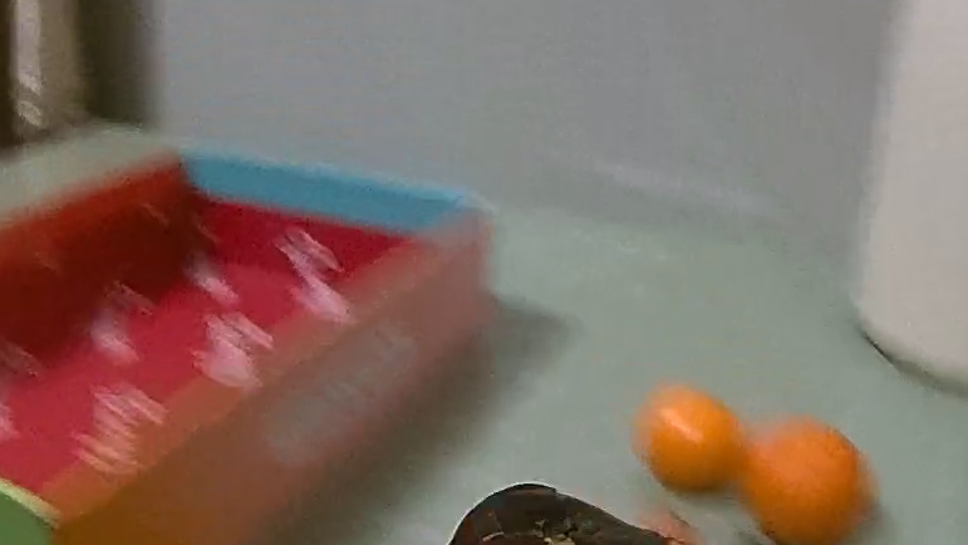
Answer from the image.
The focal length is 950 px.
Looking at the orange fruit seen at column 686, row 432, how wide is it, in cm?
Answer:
3.5 centimeters
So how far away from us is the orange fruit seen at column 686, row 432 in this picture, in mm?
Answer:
295 millimeters
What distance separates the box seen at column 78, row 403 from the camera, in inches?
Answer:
12.6 inches
